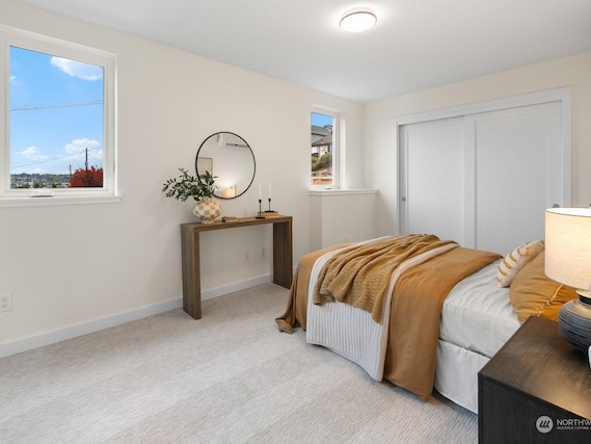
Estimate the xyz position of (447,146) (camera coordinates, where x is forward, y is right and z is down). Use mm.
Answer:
(4330, 1939, -971)

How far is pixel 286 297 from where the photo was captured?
11.3 feet

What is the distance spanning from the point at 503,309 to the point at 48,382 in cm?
255

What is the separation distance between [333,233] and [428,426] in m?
2.87

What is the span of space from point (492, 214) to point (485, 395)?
137 inches

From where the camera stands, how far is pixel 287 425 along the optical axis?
1611 millimetres

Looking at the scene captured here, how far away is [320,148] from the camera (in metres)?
4.65

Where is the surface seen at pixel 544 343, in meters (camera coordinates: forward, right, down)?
(1.23, 0.90, 0.44)

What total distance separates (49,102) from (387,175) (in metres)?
4.01

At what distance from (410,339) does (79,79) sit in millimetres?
3015

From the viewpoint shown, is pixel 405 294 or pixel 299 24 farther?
pixel 299 24

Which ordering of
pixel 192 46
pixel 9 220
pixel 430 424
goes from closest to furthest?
pixel 430 424 → pixel 9 220 → pixel 192 46

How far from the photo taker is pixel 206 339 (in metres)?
2.49

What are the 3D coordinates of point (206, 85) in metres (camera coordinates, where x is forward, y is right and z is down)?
(3.23, -0.87, -1.33)

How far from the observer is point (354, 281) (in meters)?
2.12

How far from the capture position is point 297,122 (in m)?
4.14

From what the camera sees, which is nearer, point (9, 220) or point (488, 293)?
point (488, 293)

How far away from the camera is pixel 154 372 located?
6.71ft

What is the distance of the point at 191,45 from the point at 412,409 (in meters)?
3.18

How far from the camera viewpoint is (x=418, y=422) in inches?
64.8

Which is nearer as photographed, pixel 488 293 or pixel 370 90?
pixel 488 293

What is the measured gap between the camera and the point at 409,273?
79.7 inches

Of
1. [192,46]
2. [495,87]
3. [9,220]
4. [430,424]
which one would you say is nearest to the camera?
[430,424]
